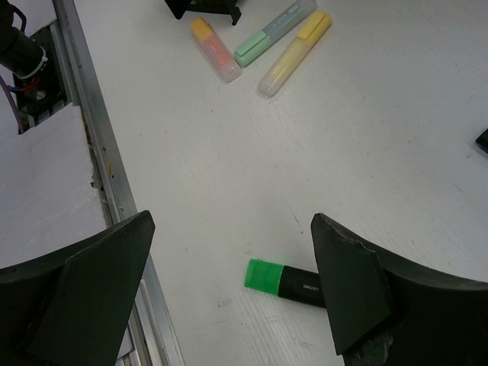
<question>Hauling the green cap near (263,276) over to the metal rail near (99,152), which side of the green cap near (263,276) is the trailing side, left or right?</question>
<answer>right</answer>
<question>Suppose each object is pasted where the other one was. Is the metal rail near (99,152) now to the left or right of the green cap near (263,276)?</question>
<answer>right</answer>
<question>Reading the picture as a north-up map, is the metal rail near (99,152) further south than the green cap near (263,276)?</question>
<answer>no</answer>
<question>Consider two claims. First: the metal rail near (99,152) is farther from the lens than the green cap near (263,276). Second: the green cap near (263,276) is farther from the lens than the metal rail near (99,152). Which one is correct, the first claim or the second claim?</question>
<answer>the first claim</answer>
